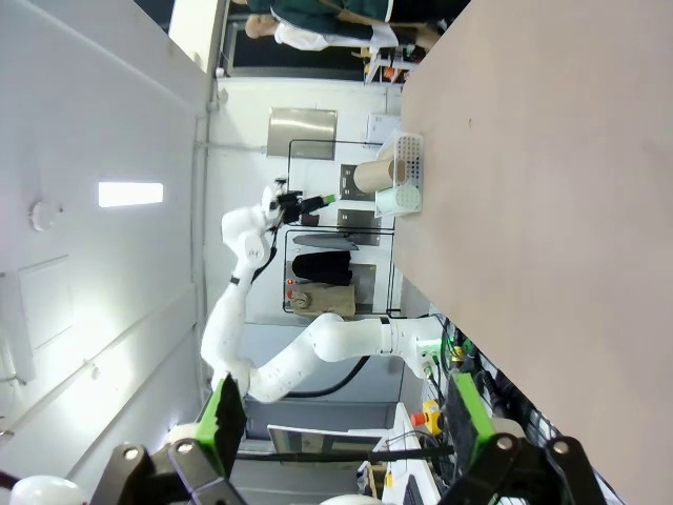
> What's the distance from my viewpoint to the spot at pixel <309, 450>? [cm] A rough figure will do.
114 cm
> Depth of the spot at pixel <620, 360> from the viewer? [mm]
251 mm
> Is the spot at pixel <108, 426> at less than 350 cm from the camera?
yes
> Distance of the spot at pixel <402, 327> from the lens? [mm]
1076 mm
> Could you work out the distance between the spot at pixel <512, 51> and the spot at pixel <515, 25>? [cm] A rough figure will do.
4 cm
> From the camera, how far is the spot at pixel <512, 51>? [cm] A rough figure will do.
43 cm
